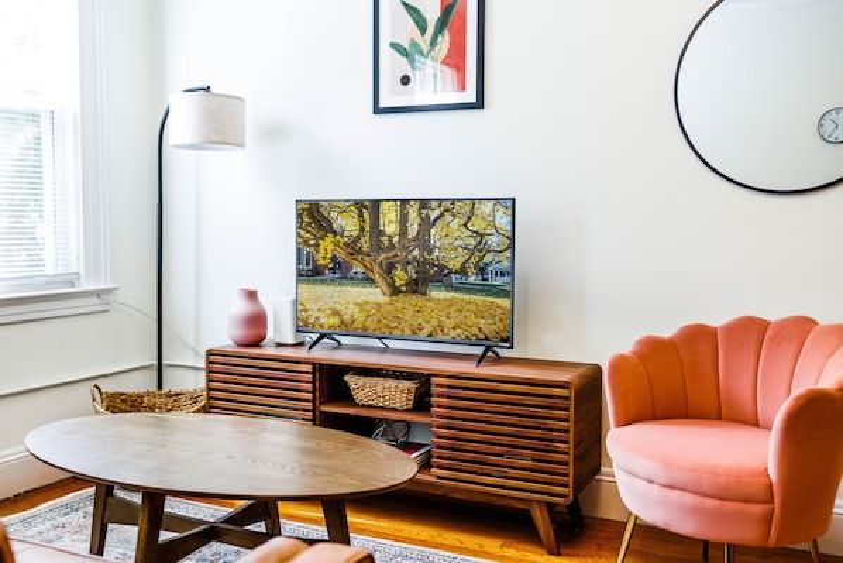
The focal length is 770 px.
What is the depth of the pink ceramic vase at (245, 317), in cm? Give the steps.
Opposite edges: (247, 288), (247, 347)
Physical span ≈ 25.1 cm
Span in pixels = 347 - 288 = 59 px
Depth = focal length × physical span / span in pixels = 770 × 25.1 / 59 = 327.6 cm
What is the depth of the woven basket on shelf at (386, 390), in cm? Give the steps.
Opposite edges: (343, 379), (429, 387)
Physical span ≈ 33.6 cm
Span in pixels = √((429 - 343)² + (387 - 379)²) = 86 px
Depth = focal length × physical span / span in pixels = 770 × 33.6 / 86 = 300.8 cm
